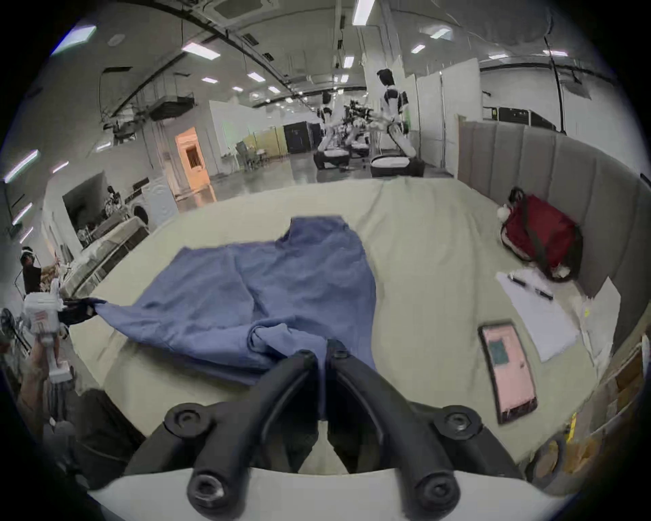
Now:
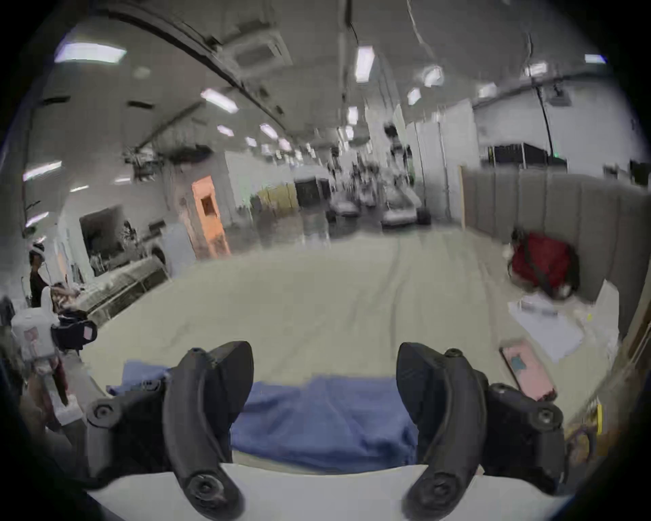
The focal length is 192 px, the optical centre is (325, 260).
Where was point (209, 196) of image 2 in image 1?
[193, 147]
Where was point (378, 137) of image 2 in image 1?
[374, 83]
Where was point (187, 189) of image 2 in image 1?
[170, 142]
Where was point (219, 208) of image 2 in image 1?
[205, 157]
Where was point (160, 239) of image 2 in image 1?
[142, 197]
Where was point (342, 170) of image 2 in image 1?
[334, 116]
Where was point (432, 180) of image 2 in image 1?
[429, 131]
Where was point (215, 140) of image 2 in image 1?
[198, 91]
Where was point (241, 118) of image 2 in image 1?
[226, 66]
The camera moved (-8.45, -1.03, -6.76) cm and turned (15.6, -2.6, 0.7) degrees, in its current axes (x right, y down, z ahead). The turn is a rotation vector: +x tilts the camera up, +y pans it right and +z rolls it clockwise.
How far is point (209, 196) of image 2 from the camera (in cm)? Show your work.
Match in image 1: (193, 147)
Lens distortion: too large to triangulate
Depth ≈ 650.7 cm
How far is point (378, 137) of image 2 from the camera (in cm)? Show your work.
Match in image 1: (374, 83)
Lens distortion: too large to triangulate
Depth ≈ 489.7 cm
